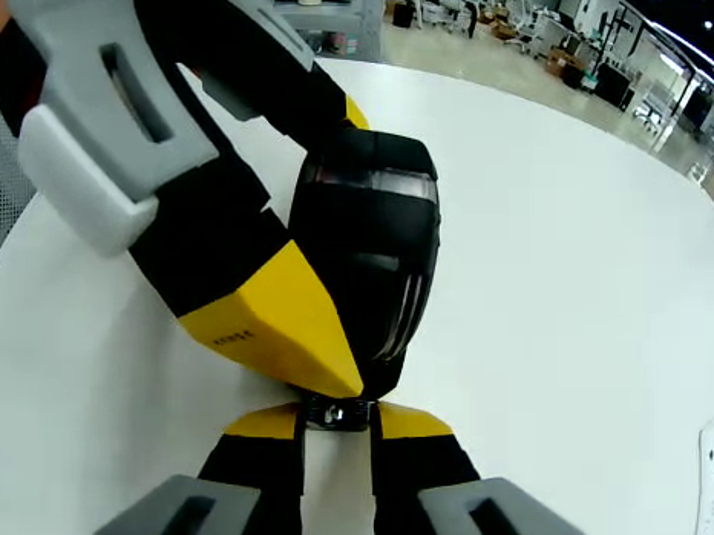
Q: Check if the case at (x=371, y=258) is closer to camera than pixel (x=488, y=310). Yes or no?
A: Yes.
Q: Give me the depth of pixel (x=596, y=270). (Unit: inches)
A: 7.7 inches.
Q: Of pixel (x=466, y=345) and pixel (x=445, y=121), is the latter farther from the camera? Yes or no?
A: Yes.
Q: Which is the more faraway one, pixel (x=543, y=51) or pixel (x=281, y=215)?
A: Pixel (x=543, y=51).
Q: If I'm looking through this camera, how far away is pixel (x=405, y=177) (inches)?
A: 3.4 inches.
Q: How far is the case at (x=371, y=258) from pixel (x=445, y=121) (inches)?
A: 9.9 inches.
